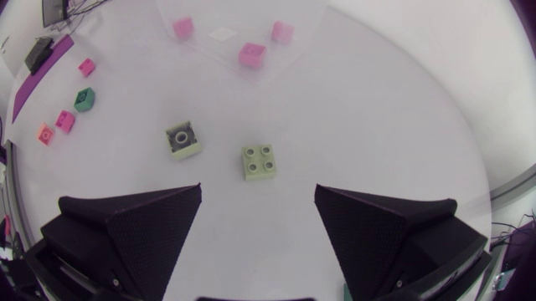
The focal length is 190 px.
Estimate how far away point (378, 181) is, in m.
0.21
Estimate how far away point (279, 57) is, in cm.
27.3
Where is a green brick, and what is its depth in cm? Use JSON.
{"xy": [257, 155], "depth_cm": 19.0}
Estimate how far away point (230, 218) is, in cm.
17.9
